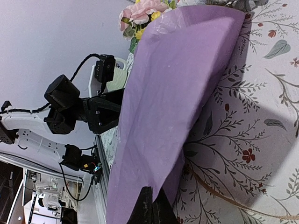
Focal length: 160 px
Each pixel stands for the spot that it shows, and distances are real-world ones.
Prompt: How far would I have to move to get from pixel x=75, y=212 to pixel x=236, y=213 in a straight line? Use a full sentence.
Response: Going straight from pixel x=75, y=212 to pixel x=236, y=213 covers 410.5cm.

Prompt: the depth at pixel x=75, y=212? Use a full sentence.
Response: Pixel x=75, y=212 has a depth from the camera of 296.1cm.

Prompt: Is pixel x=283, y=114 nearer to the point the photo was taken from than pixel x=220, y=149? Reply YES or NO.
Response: YES

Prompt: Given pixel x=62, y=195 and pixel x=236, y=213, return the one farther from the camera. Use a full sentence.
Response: Ranking pixel x=62, y=195 and pixel x=236, y=213 by depth, the farther comes out as pixel x=62, y=195.

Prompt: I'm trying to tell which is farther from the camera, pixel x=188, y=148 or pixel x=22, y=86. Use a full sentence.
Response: Seen from the camera, of pixel x=188, y=148 and pixel x=22, y=86 the further one is pixel x=22, y=86.

